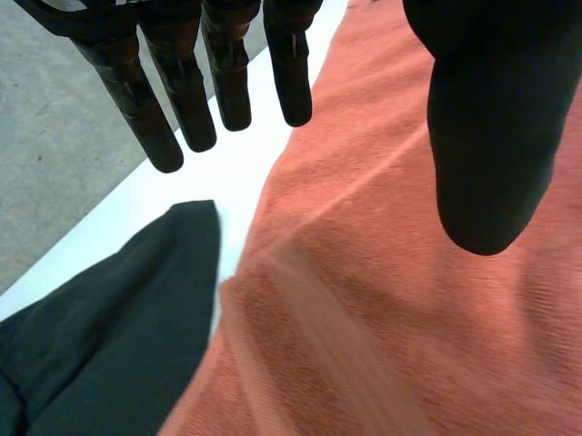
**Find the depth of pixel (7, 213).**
about 49.5 cm

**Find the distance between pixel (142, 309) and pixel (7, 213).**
about 35.7 cm

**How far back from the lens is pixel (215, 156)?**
about 46.2 cm

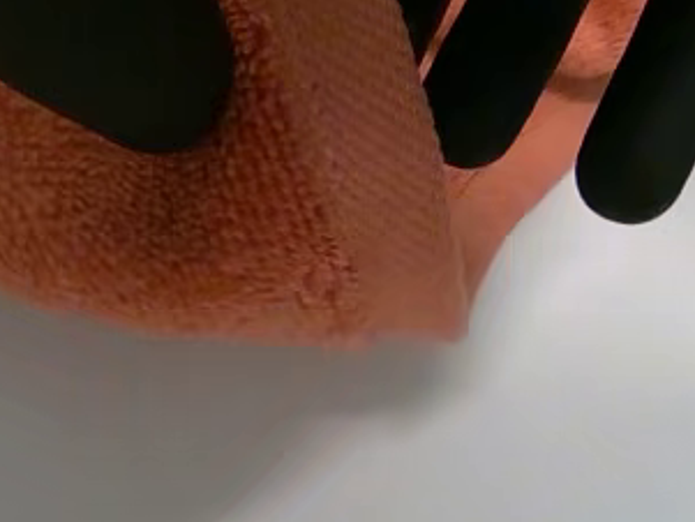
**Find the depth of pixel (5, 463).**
about 11.8 cm

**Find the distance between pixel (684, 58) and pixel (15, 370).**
about 9.8 cm

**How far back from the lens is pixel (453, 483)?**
about 16.9 cm

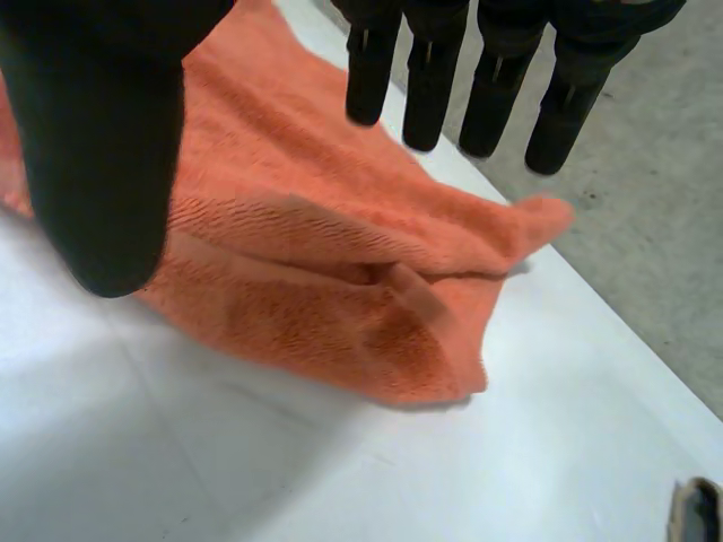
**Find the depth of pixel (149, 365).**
about 15.6 cm

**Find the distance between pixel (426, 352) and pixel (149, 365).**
about 13.5 cm

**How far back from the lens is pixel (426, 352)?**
about 23.4 cm

